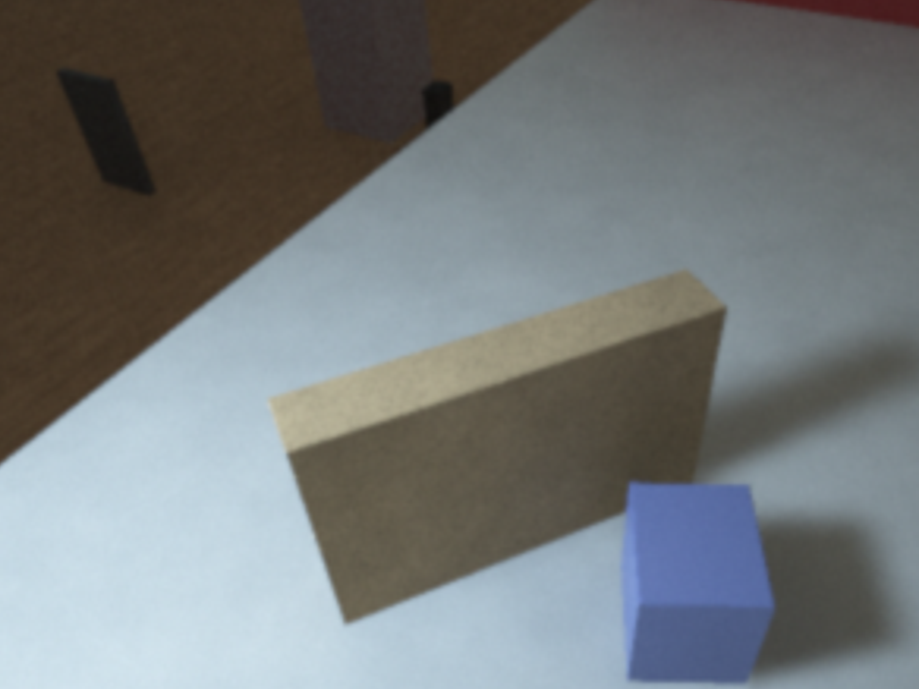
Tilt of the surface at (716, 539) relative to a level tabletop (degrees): 0°
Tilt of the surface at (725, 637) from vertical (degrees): 0°
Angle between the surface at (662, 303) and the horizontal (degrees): 0°
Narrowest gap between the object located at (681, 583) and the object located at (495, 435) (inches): 1.3 inches
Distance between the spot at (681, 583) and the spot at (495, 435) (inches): 4.7 inches
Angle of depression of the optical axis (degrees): 40°
